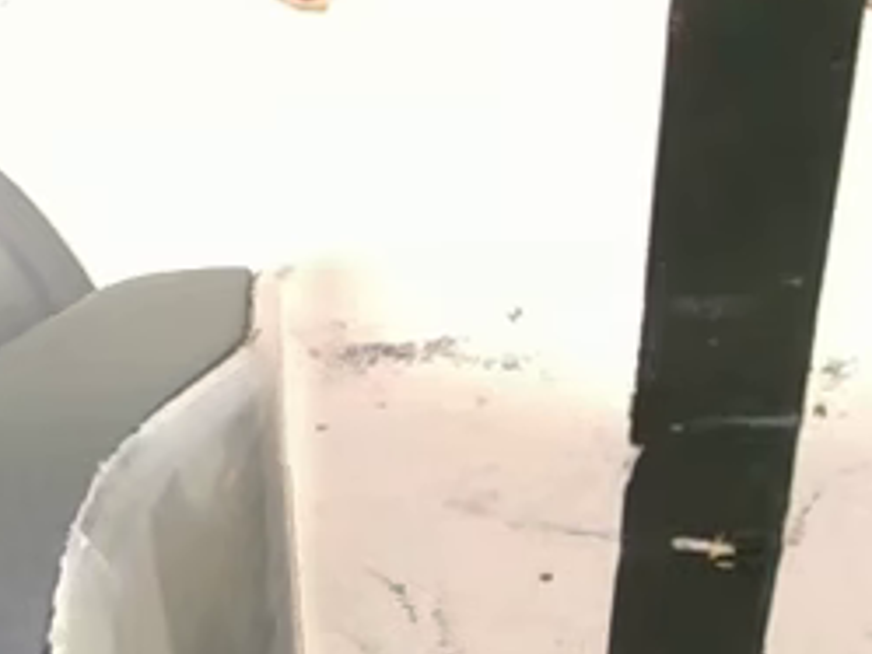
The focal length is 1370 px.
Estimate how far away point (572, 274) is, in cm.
16.4
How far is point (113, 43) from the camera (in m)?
0.16
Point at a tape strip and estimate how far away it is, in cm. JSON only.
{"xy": [726, 375], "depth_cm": 16.5}
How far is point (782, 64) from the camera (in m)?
0.15
